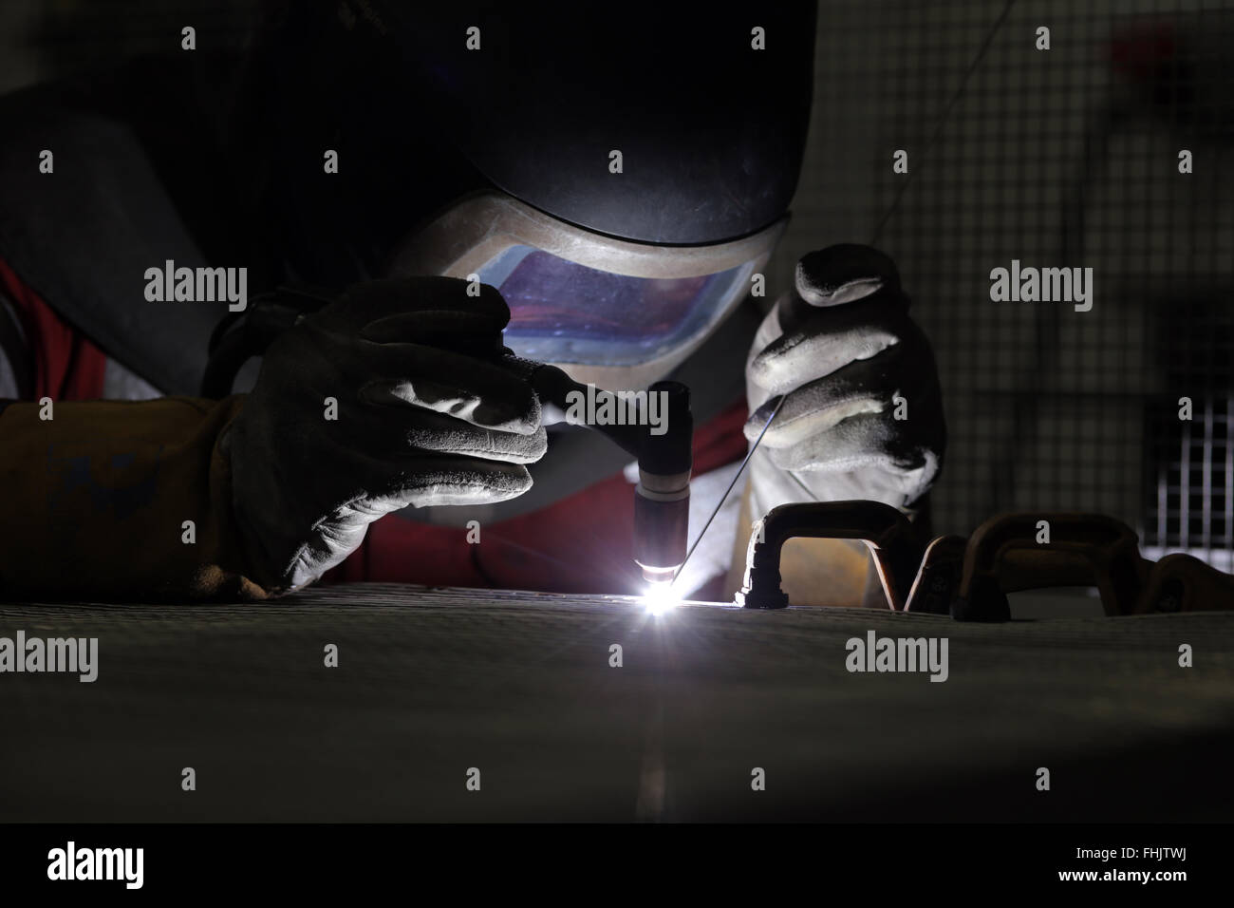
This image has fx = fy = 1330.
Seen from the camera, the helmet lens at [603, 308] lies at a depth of 0.657 meters.
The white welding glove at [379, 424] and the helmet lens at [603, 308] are 0.195 meters apart.
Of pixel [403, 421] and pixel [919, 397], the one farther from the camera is pixel [919, 397].
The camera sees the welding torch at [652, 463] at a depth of 0.528 meters.
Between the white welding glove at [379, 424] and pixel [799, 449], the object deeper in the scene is pixel [799, 449].
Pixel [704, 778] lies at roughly 0.333 meters from the camera.
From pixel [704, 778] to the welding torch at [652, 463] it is 0.210 meters.
